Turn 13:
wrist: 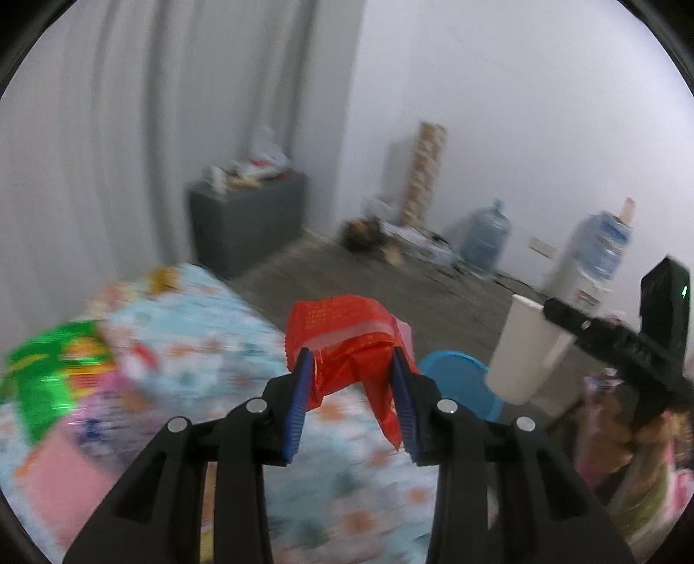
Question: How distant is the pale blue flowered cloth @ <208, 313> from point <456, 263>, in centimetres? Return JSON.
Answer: {"value_cm": 148.3}

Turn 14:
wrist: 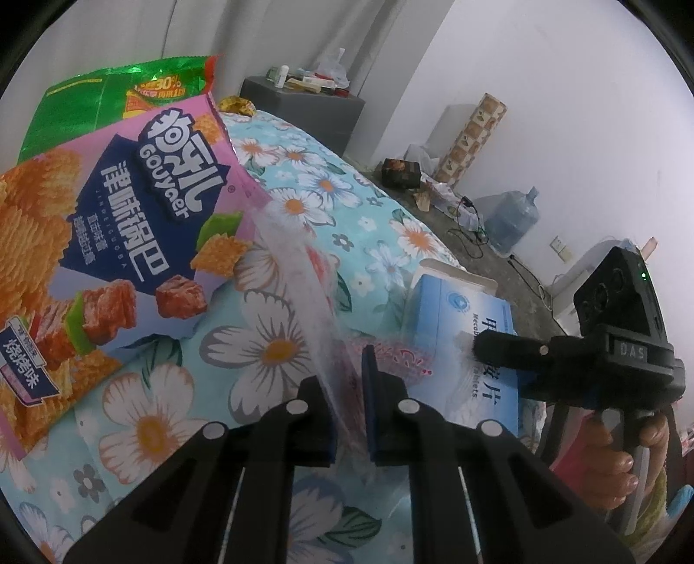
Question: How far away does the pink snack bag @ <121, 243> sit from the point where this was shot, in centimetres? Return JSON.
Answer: {"value_cm": 10.4}

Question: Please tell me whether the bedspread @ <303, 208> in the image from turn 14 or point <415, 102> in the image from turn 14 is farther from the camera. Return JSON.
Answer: {"value": "point <415, 102> in the image from turn 14"}

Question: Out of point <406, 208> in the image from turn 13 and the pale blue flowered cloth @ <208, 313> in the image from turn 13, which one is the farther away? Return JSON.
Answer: {"value": "point <406, 208> in the image from turn 13"}

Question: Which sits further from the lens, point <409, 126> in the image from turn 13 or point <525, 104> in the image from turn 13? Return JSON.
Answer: {"value": "point <409, 126> in the image from turn 13"}

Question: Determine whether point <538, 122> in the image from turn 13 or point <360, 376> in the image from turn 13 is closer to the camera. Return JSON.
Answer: {"value": "point <360, 376> in the image from turn 13"}

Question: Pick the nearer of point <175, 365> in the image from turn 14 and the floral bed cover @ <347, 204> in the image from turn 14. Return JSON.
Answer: {"value": "point <175, 365> in the image from turn 14"}

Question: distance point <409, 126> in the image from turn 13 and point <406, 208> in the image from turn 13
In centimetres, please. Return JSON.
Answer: {"value_cm": 57.1}

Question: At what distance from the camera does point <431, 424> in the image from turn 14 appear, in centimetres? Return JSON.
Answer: {"value_cm": 6.9}

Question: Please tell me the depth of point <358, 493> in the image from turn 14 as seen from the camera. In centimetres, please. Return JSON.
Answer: {"value_cm": 10.1}

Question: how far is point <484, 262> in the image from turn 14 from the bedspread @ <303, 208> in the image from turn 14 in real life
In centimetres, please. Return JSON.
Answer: {"value_cm": 137.4}

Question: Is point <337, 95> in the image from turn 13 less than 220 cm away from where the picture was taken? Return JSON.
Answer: {"value": true}

